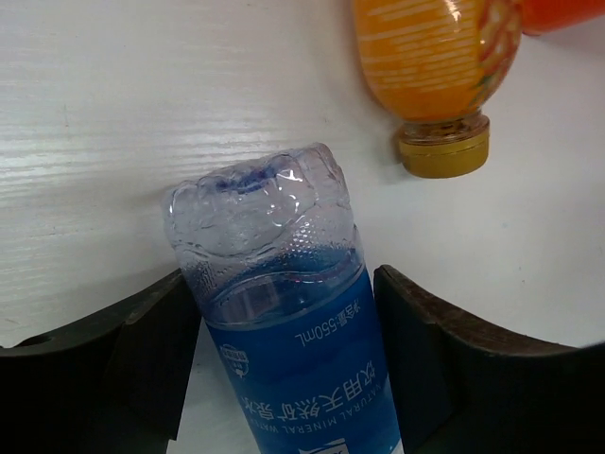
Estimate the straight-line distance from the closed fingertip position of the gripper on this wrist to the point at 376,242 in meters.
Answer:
0.058

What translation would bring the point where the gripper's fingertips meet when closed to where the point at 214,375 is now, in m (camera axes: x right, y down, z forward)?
(-0.033, 0.045, 0.008)

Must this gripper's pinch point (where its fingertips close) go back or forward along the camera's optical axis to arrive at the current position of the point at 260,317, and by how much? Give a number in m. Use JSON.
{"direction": "back", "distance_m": 0.041}

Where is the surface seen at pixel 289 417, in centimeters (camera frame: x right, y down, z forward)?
(-0.5, 5.7, 11.4)

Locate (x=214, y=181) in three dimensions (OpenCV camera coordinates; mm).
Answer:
(-28, -16, 113)

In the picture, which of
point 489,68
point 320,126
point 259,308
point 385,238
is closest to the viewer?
point 259,308

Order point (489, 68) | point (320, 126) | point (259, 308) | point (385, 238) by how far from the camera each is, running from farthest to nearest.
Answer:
point (385, 238) > point (320, 126) > point (489, 68) > point (259, 308)

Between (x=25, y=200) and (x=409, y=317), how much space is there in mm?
129

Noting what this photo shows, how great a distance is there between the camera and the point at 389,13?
0.132 metres

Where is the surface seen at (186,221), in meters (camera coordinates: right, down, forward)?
(-0.036, -0.003, 0.112)

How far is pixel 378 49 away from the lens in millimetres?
141

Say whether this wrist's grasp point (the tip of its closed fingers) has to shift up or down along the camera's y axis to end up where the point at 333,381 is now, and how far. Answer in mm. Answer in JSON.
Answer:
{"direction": "down", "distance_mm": 29}

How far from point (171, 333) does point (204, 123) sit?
81 mm

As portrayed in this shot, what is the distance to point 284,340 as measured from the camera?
108 mm

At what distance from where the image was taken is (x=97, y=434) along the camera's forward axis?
0.075 metres

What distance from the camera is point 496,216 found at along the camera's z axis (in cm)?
22.5

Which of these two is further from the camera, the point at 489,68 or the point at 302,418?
the point at 489,68

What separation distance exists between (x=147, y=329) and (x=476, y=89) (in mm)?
141

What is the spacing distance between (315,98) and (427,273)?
112 mm

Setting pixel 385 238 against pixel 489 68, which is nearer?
pixel 489 68

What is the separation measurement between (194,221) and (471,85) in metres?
0.113

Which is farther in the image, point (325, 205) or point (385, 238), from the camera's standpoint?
point (385, 238)

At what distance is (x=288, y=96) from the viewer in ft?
0.524

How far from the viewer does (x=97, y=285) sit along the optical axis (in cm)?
13.5

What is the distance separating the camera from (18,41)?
118 millimetres

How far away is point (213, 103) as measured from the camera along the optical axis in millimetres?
146

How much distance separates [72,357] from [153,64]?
0.110 metres
